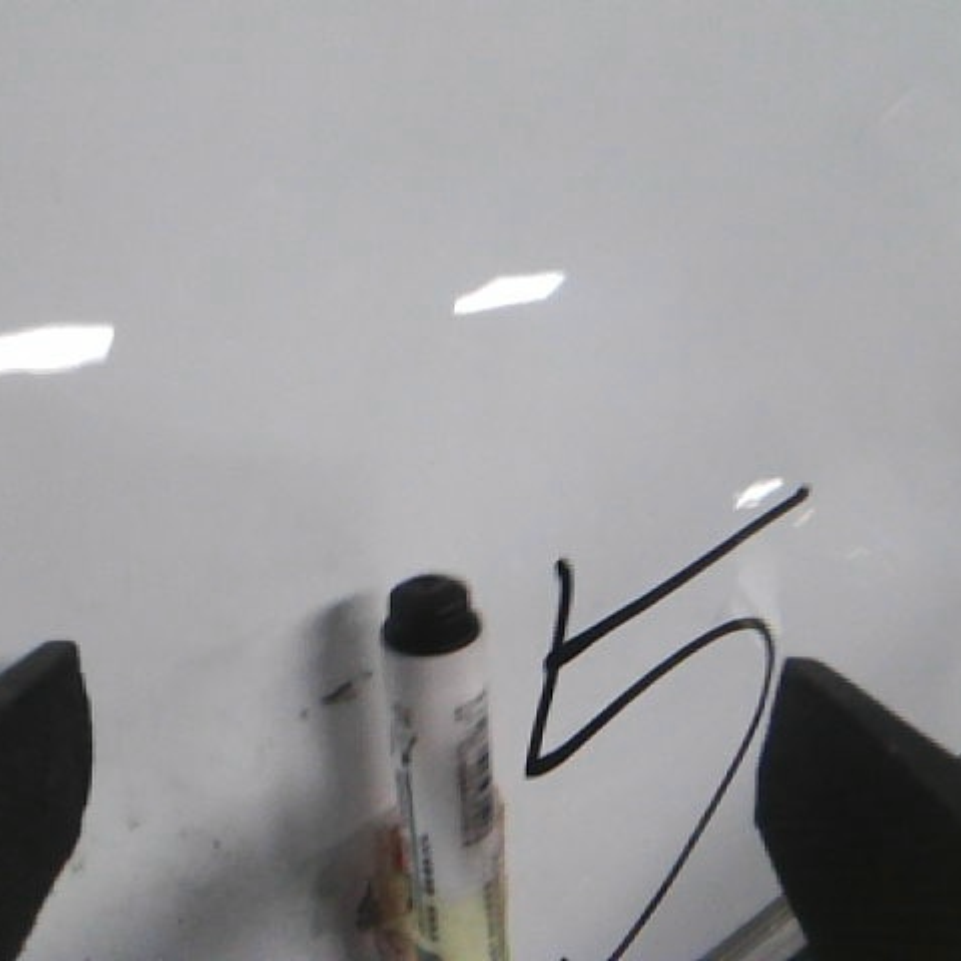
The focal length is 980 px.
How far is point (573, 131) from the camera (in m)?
0.18
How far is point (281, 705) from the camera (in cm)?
16.7
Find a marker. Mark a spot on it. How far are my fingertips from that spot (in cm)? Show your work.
Where the fingertips would meet: at (432, 721), depth ~ 11.6 cm
Marker: at (445, 761), depth ~ 16.5 cm
Forward = object depth - fingertip depth = 16.5 - 11.6 = 4.9 cm
Right of the fingertips ~ 0.2 cm
Down from the fingertips ~ 2.0 cm
Total distance = sqrt(forward**2 + right**2 + down**2) = sqrt(4.9**2 + 0.2**2 + 2.0**2) = 5.3 cm
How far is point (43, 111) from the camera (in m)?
0.12
